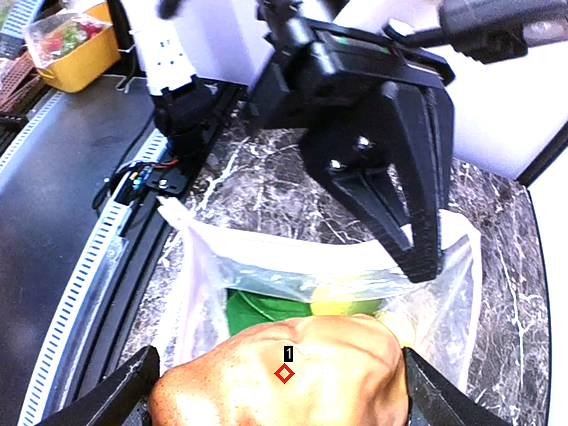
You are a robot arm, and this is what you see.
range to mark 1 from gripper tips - 2.9cm
